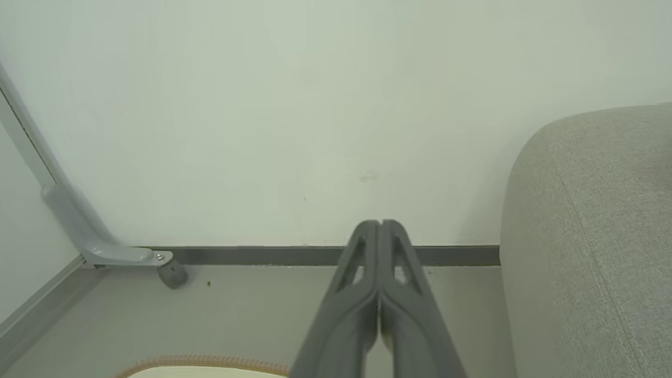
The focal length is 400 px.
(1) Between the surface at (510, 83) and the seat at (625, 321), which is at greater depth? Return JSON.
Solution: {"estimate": "surface at (510, 83)"}
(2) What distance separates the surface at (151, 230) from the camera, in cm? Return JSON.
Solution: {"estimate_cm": 94}
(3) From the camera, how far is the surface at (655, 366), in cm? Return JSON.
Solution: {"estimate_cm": 20}
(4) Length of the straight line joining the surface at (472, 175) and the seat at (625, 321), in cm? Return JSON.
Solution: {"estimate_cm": 45}
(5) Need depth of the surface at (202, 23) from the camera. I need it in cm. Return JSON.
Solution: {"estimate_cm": 65}
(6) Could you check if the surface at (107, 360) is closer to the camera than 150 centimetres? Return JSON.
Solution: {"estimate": true}
